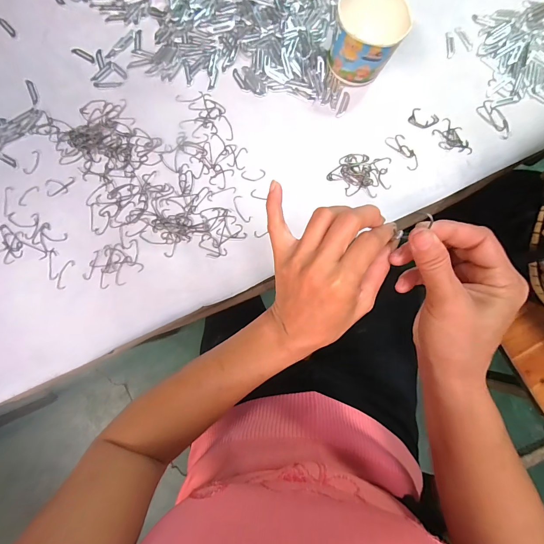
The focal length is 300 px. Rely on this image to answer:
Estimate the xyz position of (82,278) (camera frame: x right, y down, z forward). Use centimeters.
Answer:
(-24.8, 0.8, 38.5)

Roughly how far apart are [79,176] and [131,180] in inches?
2.75

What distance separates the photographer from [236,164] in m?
0.42

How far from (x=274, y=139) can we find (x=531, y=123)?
36.8 cm

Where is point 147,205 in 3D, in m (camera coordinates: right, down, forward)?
(-0.171, -0.091, 0.404)

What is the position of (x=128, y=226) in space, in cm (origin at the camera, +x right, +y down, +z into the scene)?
(-19.3, -6.2, 39.8)

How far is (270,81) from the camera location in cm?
42.9

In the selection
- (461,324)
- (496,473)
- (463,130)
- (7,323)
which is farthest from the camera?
(463,130)

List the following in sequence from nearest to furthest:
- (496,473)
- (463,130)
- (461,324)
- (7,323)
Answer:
(461,324) < (496,473) < (7,323) < (463,130)

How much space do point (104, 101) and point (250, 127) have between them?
210 millimetres

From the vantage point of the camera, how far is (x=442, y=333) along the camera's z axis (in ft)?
0.68

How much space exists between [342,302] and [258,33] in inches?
17.05

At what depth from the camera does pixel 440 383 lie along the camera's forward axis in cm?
21.9

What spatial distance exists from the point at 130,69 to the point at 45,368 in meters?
0.43

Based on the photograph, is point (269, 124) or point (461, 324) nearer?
point (461, 324)

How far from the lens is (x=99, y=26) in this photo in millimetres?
429

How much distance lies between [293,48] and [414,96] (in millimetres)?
189

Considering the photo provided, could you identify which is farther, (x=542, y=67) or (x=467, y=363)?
(x=542, y=67)

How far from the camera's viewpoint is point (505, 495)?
23.0 cm

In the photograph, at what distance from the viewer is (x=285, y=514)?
20.5cm

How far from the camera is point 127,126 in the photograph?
41.4cm

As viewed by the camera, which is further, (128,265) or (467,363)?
(128,265)

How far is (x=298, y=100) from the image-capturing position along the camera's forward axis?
1.411 ft
